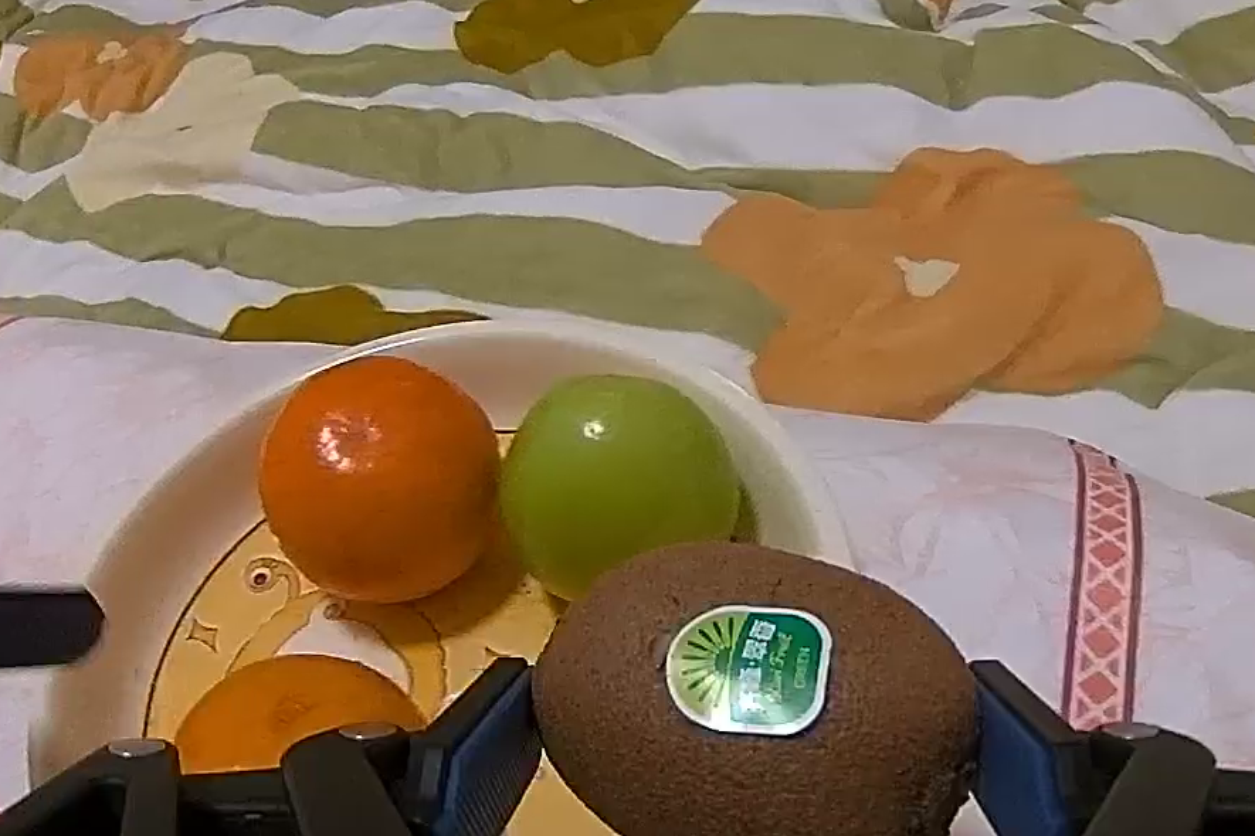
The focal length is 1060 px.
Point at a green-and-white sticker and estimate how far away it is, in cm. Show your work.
Location: (743, 668)
Endpoints: (663, 663), (828, 675)
Size in the image = sqrt((828 - 663)^2 + (675 - 663)^2) = 165 px
Physical size ≈ 1.9 cm
Depth = focal length * physical size / size in the image = 1060 * 1.9 / 165 = 12.2 cm
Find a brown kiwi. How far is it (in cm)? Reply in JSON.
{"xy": [783, 821], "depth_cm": 11.3}
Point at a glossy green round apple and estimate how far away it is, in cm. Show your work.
Location: (618, 469)
Endpoints: (503, 517), (716, 431)
Size in the image = sqrt((716 - 503)^2 + (517 - 431)^2) = 230 px
Physical size ≈ 5.3 cm
Depth = focal length * physical size / size in the image = 1060 * 5.3 / 230 = 24.4 cm
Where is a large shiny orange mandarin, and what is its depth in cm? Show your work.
Location: (382, 462)
Endpoints: (372, 601), (385, 358)
Size in the image = sqrt((385 - 372)^2 + (601 - 358)^2) = 243 px
Physical size ≈ 5.9 cm
Depth = focal length * physical size / size in the image = 1060 * 5.9 / 243 = 25.7 cm
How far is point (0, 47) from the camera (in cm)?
93.5
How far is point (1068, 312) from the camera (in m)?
0.578
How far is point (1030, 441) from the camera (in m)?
0.310
